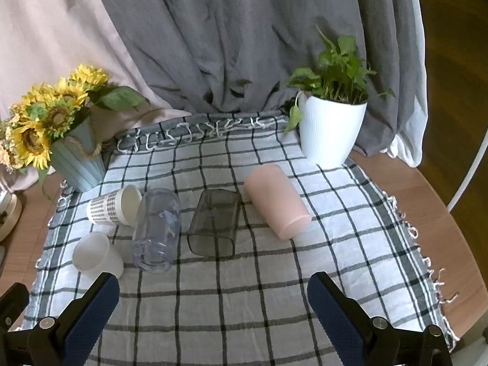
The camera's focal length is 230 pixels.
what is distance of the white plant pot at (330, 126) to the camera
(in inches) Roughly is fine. It's roughly 14 in from the lens.
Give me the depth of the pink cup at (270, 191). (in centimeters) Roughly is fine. It's roughly 33 cm from the lens.
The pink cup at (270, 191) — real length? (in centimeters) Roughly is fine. Best guess, 12 cm.
